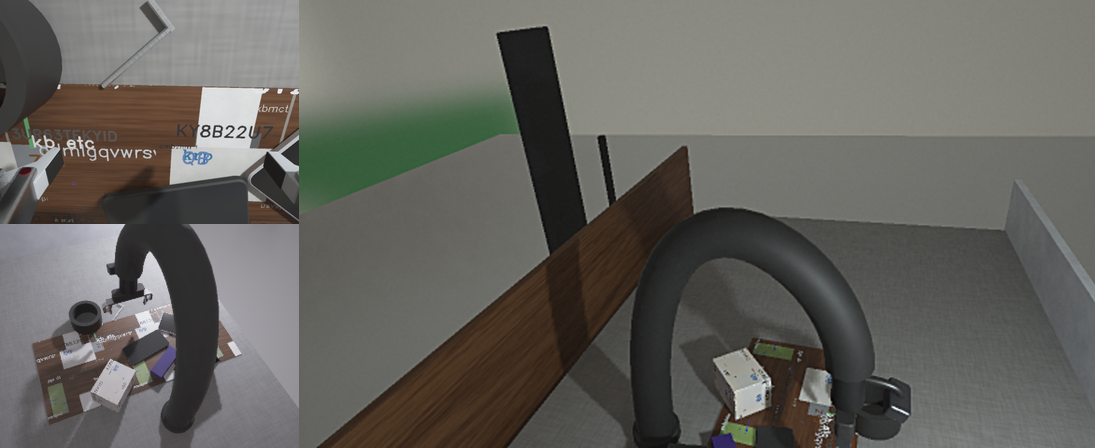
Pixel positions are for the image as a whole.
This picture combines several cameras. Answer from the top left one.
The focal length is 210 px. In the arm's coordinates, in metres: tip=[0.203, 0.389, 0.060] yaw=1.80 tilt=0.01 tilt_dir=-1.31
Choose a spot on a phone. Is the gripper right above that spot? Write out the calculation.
Phone: at (181, 203)
Where the gripper would land: (160, 107)
Gap right in the image ~ 0.023 m
Gap up in the image ~ -0.097 m
Image right, in the arm's axes = (cos(yaw), sin(yaw)) = (cos(1.80), sin(1.80)) = (-0.227, 0.974)
Image up, in the arm's axes = (-sin(yaw), cos(yaw)) = (-0.974, -0.227)
Move = gap right * image right + gap up * image up = 0.023 * (-0.227, 0.974) + (-0.097) * (-0.974, -0.227) = (0.089, 0.044) m
Target = tip + move = (0.203, 0.389) + (0.089, 0.044) = (0.292, 0.433) m
Distance to move = sqrt(0.089**2 + 0.044**2) = 0.099 m
Lined up (within 0.02 m)? 0.099 >= 0.02, so no
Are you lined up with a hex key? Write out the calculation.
Hex key: at (147, 46)
Where the gripper would land: (160, 107)
Gap right in the image ~ -0.010 m
Gap up in the image ~ 0.050 m
Image right, in the arm's axes = (cos(yaw), sin(yaw)) = (cos(1.80), sin(1.80)) = (-0.227, 0.974)
Image up, in the arm's axes = (-sin(yaw), cos(yaw)) = (-0.974, -0.227)
Move = gap right * image right + gap up * image up = -0.010 * (-0.227, 0.974) + 0.050 * (-0.974, -0.227) = (-0.046, -0.021) m
Target = tip + move = (0.203, 0.389) + (-0.046, -0.021) = (0.157, 0.368) m
Distance to move = sqrt((-0.046)**2 + (-0.021)**2) = 0.051 m
Lined up (within 0.02 m)? 0.051 >= 0.02, so no
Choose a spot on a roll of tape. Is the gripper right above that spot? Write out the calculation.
Roll of tape: at (19, 56)
Where the gripper would land: (160, 107)
Gap right in the image ~ -0.076 m
Gap up in the image ~ 0.049 m
Image right, in the arm's axes = (cos(yaw), sin(yaw)) = (cos(1.80), sin(1.80)) = (-0.227, 0.974)
Image up, in the arm's axes = (-sin(yaw), cos(yaw)) = (-0.974, -0.227)
Move = gap right * image right + gap up * image up = -0.076 * (-0.227, 0.974) + 0.049 * (-0.974, -0.227) = (-0.030, -0.085) m
Target = tip + move = (0.203, 0.389) + (-0.030, -0.085) = (0.173, 0.304) m
Distance to move = sqrt((-0.030)**2 + (-0.085)**2) = 0.090 m
Lined up (within 0.02 m)? 0.090 >= 0.02, so no
